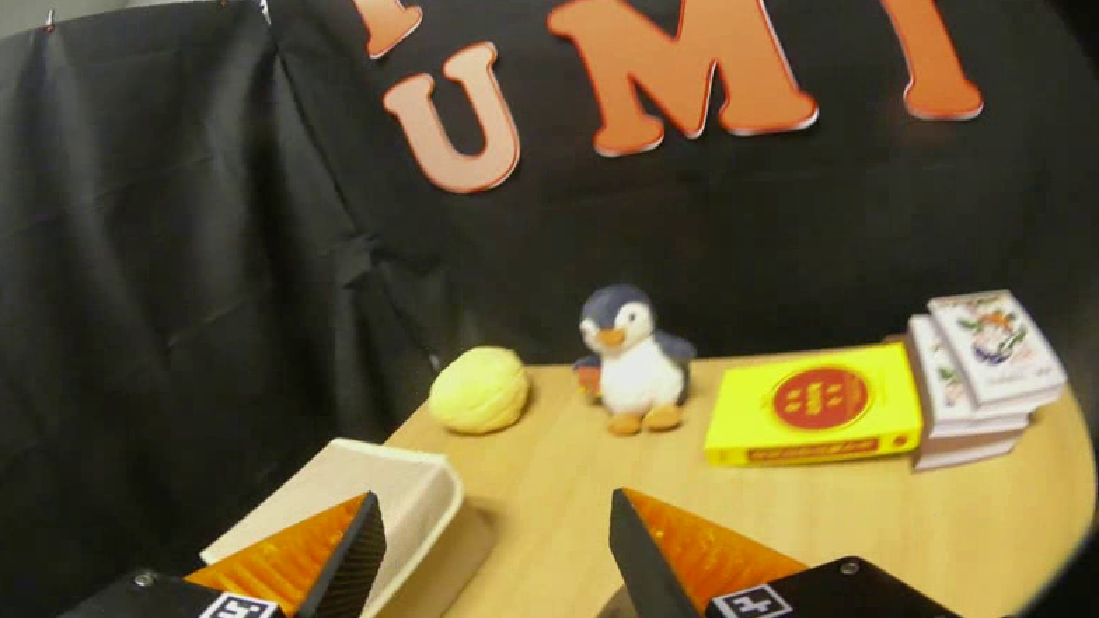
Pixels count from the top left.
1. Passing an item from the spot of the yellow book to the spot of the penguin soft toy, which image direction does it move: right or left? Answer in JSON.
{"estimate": "left"}
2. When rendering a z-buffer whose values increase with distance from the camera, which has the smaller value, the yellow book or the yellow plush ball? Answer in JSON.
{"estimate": "the yellow book"}
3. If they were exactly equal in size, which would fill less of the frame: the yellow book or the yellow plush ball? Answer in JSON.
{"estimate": "the yellow plush ball"}
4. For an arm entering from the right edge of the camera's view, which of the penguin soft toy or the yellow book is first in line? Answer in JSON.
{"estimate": "the yellow book"}
